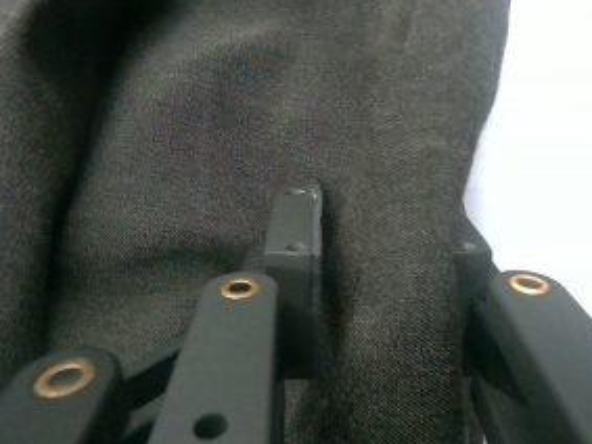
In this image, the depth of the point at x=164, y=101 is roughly 6.4 inches.
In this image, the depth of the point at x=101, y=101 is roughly 7.0 inches.
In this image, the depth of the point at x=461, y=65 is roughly 4.0 inches.
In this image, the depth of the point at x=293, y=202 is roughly 4.2 inches.
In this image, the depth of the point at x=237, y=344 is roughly 2.5 inches.
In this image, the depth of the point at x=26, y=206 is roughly 5.6 inches.
